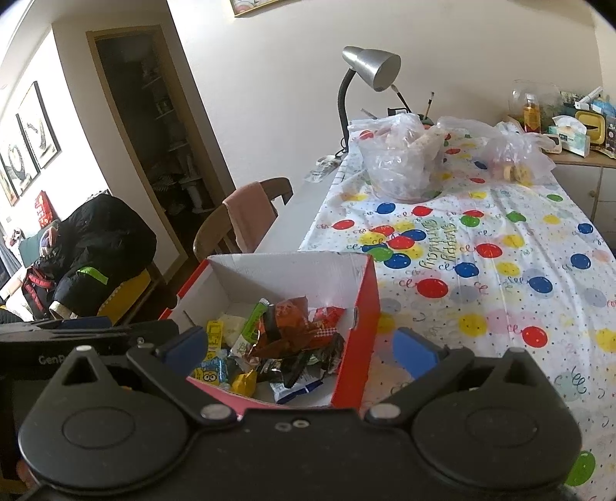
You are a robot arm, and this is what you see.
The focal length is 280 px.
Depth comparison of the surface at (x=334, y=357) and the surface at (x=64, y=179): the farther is the surface at (x=64, y=179).
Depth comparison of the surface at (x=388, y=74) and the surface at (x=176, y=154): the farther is the surface at (x=176, y=154).
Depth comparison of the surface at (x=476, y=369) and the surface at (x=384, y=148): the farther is the surface at (x=384, y=148).
